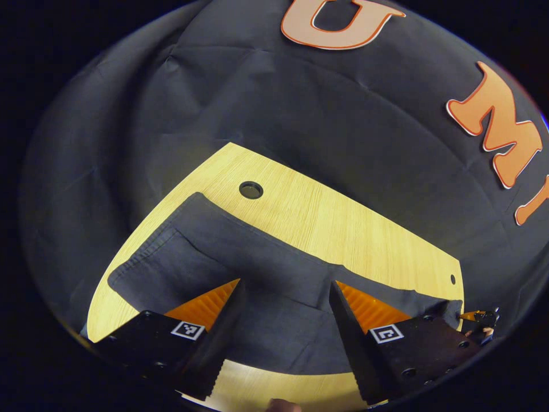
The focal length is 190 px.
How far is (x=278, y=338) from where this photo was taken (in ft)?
0.72

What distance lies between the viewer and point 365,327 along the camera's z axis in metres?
0.07

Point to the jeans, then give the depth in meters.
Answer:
(245, 274), 0.282 meters

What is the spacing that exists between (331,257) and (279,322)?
0.19m

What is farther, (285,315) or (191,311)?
(285,315)

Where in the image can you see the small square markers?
[187, 330]

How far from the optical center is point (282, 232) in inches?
14.62

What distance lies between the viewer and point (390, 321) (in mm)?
71

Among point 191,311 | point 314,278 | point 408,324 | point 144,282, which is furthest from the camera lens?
point 314,278

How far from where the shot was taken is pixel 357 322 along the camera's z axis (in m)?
0.08

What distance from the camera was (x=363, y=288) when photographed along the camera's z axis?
1.067 feet

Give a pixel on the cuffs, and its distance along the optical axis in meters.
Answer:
[154,261], 0.237 meters

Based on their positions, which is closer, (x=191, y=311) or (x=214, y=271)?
(x=191, y=311)

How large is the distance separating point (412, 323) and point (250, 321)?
0.24 metres

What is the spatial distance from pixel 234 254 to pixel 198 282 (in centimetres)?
8.5

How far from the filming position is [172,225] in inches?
11.68

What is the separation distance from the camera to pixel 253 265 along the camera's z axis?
0.30 meters

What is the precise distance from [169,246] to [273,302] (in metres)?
0.20

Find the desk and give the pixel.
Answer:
(325, 223)

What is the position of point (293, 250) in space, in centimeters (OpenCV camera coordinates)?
(3.6, 9.8, 34.0)

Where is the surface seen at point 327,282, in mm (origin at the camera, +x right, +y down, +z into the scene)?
(99, 167, 314)
